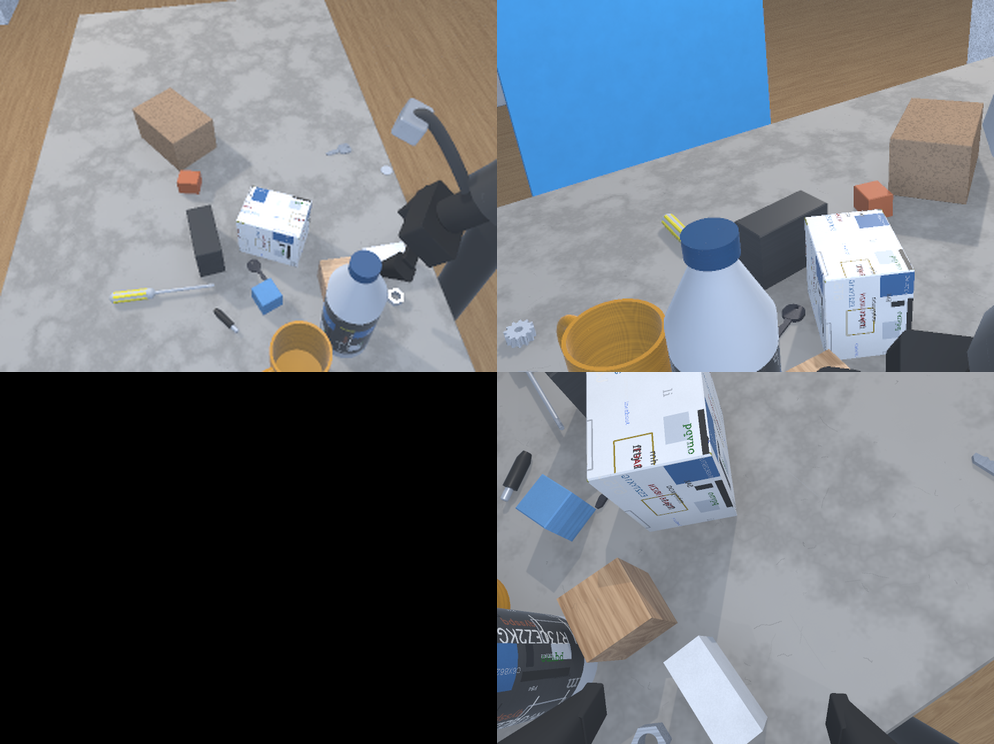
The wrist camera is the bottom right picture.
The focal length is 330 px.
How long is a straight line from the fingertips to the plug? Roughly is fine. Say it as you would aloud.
Nine inches
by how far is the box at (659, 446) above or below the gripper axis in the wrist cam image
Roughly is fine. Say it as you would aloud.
Up four inches
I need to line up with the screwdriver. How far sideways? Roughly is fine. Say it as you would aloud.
Left six inches
